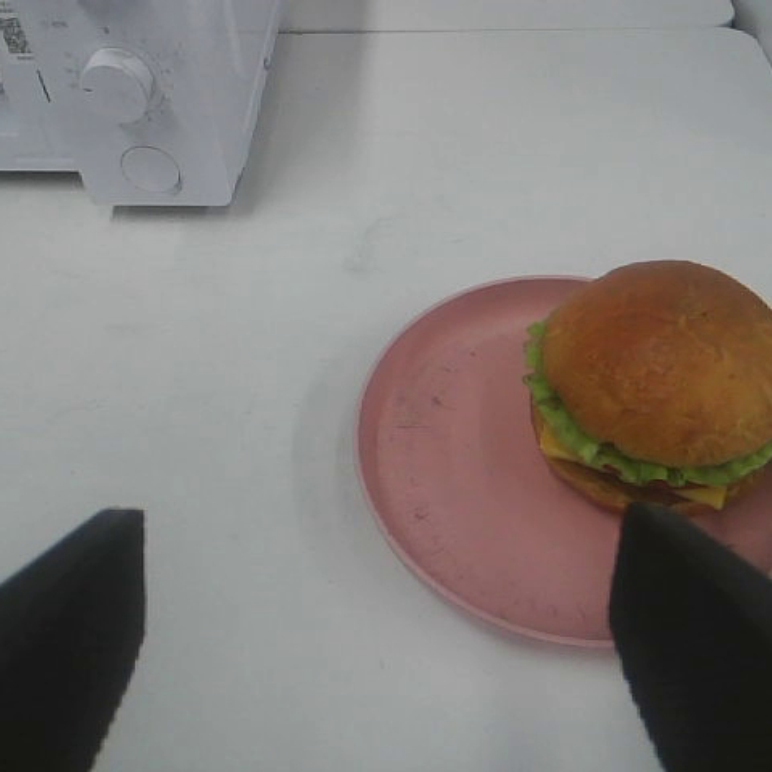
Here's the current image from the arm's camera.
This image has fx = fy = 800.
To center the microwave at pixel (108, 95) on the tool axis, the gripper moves 14.1 centimeters to the left and 4.7 centimeters up.
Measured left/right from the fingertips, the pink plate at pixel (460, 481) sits 4.5 centimeters to the right.
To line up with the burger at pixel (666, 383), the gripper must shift right.
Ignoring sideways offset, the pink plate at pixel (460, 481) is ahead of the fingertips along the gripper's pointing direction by 24.6 centimeters.
